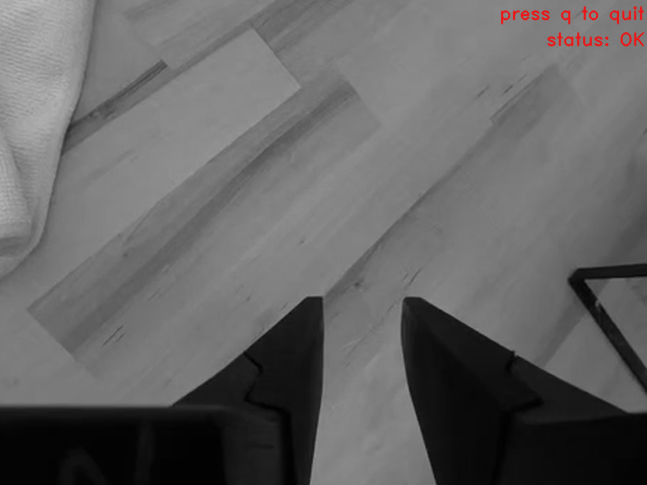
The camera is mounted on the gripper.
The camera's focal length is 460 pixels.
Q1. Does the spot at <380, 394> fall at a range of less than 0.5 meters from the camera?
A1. Yes.

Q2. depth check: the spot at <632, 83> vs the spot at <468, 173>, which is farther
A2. That's the spot at <632, 83>.

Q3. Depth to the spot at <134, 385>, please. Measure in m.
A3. The camera is 0.22 meters from the spot at <134, 385>.

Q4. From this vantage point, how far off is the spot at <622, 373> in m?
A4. Estimated at 0.32 meters.

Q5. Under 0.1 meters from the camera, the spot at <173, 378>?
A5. No.

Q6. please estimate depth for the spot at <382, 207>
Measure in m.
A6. 0.27 meters, roughly.

